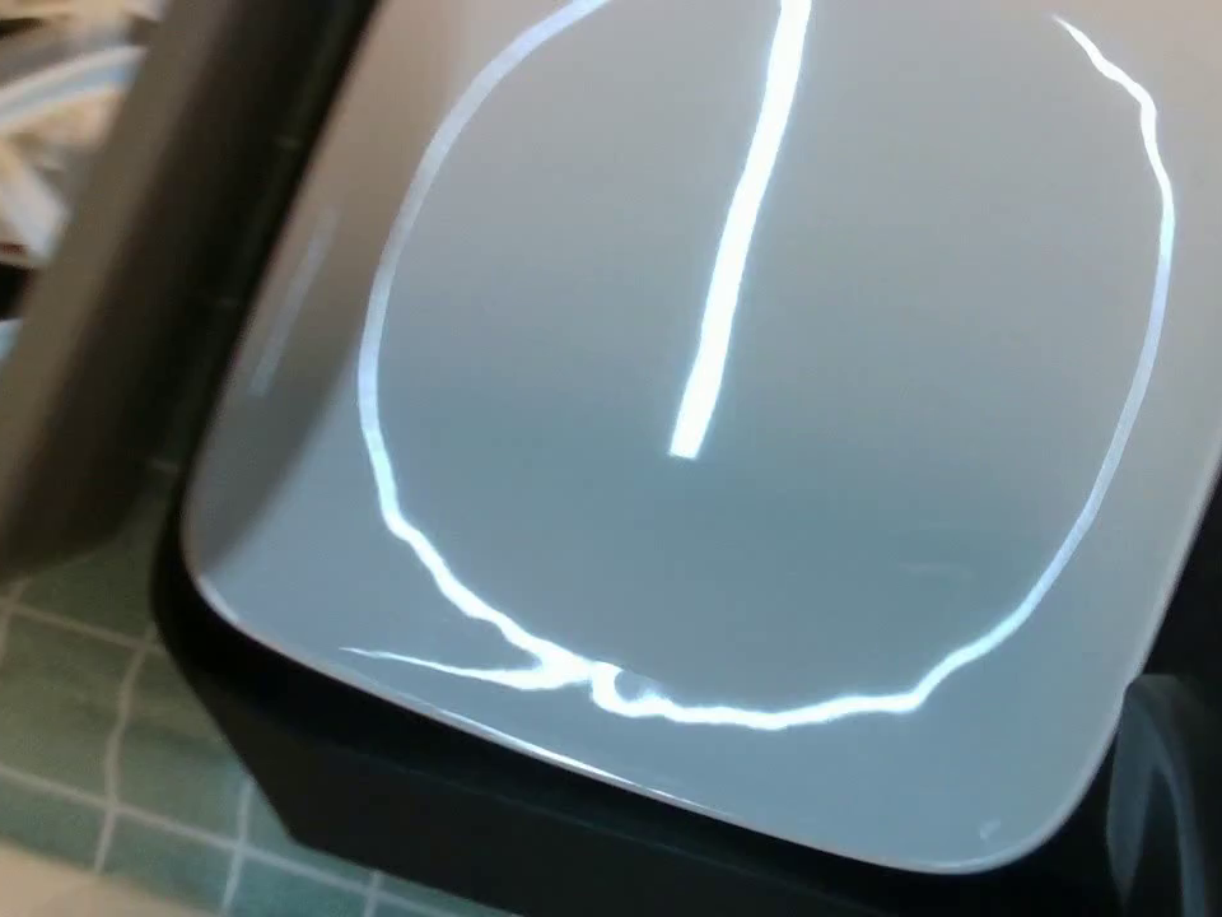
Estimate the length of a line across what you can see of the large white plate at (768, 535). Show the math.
Actual size ≈ 24.5 cm
Edges: (313, 166), (1213, 481)
Size in the image = √((1213 − 313)² + (481 − 166)²) = 954 px
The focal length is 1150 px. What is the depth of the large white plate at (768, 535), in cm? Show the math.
Distance from the camera = focal length × actual size / size in the image = 1150 × 24.5 / 954 = 29.5 cm
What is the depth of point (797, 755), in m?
0.281
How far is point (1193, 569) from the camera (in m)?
0.286
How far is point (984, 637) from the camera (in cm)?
28.5
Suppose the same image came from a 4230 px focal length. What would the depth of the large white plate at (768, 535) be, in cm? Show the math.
Distance from the camera = focal length × actual size / size in the image = 4230 × 24.5 / 954 = 108.6 cm
